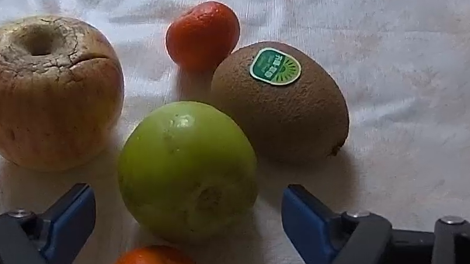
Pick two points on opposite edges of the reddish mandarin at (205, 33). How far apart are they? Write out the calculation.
True span ≈ 4.0 cm
Edges: (176, 63), (231, 8)
Apparent span = √((231 − 176)² + (63 − 8)²) = 78 px
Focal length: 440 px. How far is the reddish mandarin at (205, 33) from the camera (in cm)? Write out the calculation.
Distance = focal length × true span / apparent span = 440 × 4.0 / 78 = 22.6 cm
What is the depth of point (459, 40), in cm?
22.0
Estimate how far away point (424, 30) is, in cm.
23.1
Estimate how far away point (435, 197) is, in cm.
16.6
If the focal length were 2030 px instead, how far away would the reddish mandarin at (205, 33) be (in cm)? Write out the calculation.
Distance = focal length × true span / apparent span = 2030 × 4.0 / 78 = 104.1 cm
